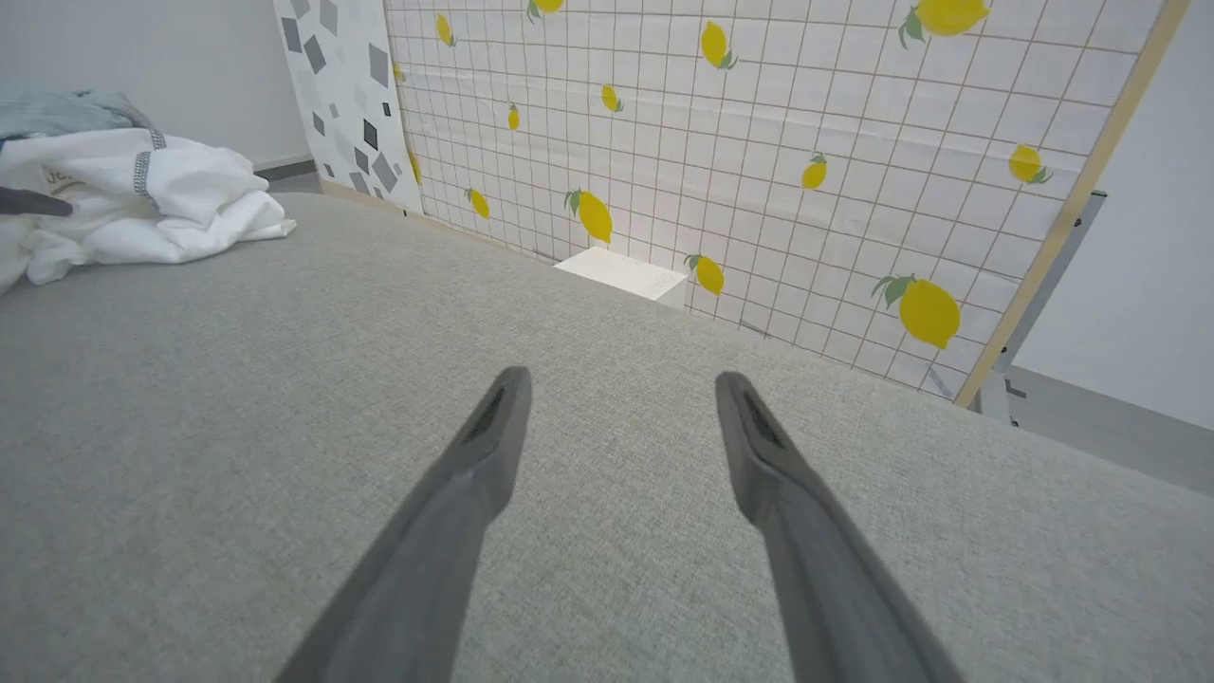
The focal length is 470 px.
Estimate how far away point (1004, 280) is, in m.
0.576
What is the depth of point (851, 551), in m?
0.064
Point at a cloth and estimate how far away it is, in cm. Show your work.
Pixel: (166, 195)
Opposite edges: (125, 129), (148, 261)
Apparent size = sqrt((148 - 125)**2 + (261 - 129)**2) = 134 px
Real size ~ 9.7 cm
Distance = focal length * real size / apparent size = 470 * 9.7 / 134 = 34.0 cm
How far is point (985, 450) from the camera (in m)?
0.213
